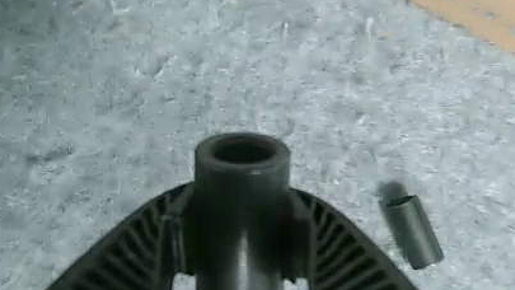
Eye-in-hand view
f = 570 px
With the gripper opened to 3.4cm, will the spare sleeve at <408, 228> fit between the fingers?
Yep.
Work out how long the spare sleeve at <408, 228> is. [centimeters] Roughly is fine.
5cm.
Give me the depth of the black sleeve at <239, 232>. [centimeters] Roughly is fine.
11cm.
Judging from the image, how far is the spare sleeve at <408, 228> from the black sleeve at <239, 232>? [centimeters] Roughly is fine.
20cm.
